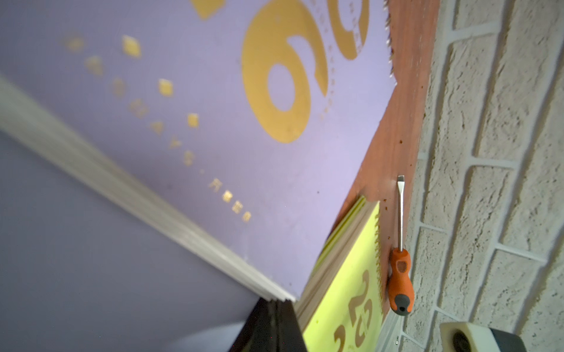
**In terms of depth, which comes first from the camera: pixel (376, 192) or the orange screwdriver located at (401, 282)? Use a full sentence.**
Comparing how far pixel (376, 192) and the orange screwdriver located at (401, 282) are from the camera, the nearer is pixel (376, 192).

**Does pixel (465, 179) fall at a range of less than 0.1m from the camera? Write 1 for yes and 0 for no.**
0

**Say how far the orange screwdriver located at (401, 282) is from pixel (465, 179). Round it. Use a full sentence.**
Taking depth into account, the orange screwdriver located at (401, 282) and pixel (465, 179) are 0.17m apart.

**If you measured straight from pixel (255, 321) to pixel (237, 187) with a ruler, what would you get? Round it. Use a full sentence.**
In the real scene, pixel (255, 321) and pixel (237, 187) are separated by 0.06m, point to point.

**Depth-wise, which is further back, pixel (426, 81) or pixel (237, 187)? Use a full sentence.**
Checking pixel (426, 81) against pixel (237, 187), the farther from the camera turns out to be pixel (426, 81).

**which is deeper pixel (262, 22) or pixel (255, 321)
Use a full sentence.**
In terms of distance to the camera, between pixel (262, 22) and pixel (255, 321) the larger belongs to pixel (255, 321).

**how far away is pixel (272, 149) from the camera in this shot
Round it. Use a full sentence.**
Seen from the camera, pixel (272, 149) lies at a depth of 0.07m.

